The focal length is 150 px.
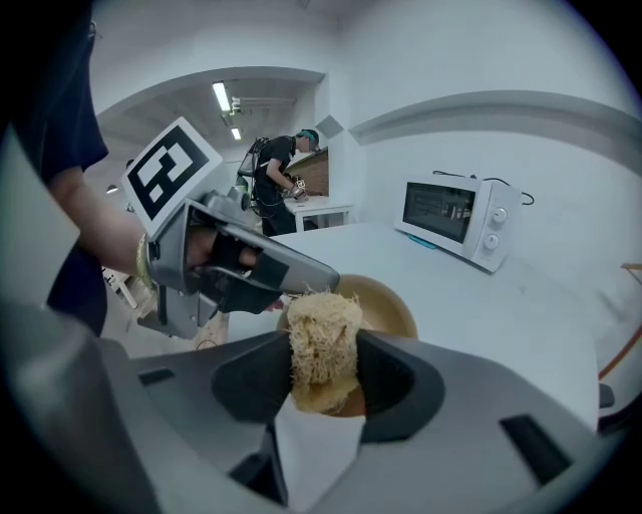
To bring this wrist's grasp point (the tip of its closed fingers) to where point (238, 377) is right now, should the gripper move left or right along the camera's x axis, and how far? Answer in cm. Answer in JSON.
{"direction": "left", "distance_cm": 2.8}

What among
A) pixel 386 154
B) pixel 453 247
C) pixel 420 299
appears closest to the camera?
pixel 420 299

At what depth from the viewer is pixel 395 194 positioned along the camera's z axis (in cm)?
113.2

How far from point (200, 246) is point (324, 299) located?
9.9 centimetres

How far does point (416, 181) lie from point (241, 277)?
2.033 ft

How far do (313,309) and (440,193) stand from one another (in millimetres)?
554

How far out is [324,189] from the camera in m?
2.315

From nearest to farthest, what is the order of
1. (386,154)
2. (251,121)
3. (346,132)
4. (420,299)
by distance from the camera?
(420,299) → (386,154) → (346,132) → (251,121)

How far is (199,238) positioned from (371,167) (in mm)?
1553

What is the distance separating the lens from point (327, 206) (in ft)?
4.168

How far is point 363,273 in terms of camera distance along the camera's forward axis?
37.3 cm

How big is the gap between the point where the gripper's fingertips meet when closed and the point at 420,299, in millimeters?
270

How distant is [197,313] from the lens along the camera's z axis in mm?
94

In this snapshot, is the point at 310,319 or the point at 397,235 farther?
the point at 397,235

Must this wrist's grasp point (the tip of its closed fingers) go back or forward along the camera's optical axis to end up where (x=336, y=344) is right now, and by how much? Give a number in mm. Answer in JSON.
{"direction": "back", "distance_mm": 21}

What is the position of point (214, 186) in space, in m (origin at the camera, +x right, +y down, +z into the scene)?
(-0.076, -0.047, 0.086)

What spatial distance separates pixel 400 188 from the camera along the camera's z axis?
550mm

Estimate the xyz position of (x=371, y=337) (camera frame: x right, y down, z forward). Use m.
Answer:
(0.027, 0.049, 0.080)

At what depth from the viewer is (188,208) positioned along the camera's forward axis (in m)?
0.068

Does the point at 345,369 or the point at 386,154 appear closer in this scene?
the point at 345,369

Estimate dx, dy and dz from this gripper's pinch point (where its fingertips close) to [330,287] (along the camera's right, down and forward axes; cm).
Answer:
(1.2, -2.3, 2.6)

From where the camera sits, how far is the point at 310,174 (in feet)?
8.826

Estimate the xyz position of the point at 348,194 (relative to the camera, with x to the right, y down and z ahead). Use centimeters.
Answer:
(24.7, -62.5, 151.0)

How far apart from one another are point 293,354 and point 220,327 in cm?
134.8

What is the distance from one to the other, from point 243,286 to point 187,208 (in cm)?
7.8

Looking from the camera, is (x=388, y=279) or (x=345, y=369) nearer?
(x=345, y=369)

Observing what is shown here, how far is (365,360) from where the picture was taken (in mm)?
78
